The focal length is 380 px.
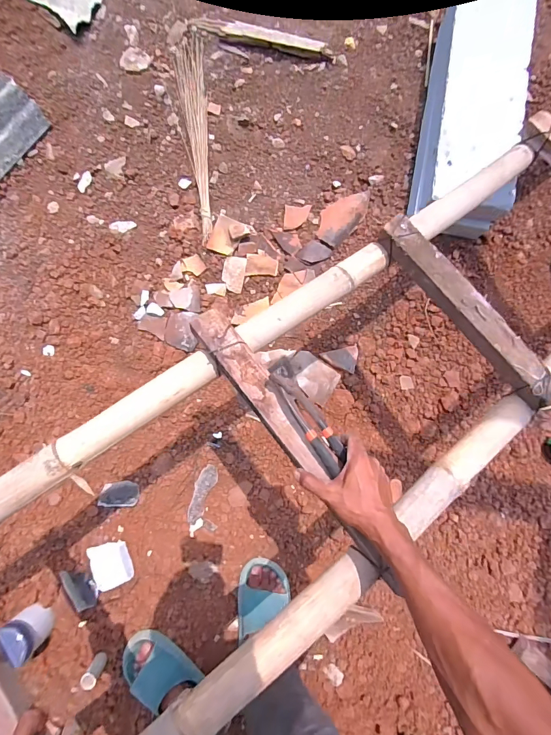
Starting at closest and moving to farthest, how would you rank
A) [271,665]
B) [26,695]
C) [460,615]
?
1. [460,615]
2. [271,665]
3. [26,695]

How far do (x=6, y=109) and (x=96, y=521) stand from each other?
107.9 centimetres

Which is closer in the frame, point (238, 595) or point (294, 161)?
point (238, 595)

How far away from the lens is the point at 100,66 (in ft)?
3.32

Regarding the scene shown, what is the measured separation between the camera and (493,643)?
0.35m

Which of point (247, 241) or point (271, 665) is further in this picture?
point (247, 241)

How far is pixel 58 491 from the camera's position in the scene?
942 millimetres

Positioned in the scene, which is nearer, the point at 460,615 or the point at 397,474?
the point at 460,615

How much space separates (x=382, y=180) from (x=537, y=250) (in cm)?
47.1

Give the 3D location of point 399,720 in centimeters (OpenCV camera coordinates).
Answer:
(31.2, 88.7, 94.4)

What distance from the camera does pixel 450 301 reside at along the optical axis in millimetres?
629

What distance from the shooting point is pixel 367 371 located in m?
1.03

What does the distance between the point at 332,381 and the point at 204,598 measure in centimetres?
63.5

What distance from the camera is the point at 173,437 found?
0.97 metres

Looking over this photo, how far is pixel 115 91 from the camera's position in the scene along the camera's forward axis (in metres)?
1.01

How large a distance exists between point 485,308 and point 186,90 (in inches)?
38.21

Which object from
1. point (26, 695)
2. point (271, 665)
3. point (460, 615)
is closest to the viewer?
point (460, 615)

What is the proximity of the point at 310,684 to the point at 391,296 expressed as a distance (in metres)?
1.01

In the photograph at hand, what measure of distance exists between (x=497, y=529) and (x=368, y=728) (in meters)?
0.60

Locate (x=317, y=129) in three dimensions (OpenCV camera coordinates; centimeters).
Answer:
(11.8, -66.7, 105.3)

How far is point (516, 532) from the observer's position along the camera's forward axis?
39.83 inches

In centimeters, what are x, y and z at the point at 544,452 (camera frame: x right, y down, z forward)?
(73.6, 23.1, 102.8)

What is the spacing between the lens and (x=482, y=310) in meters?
0.63
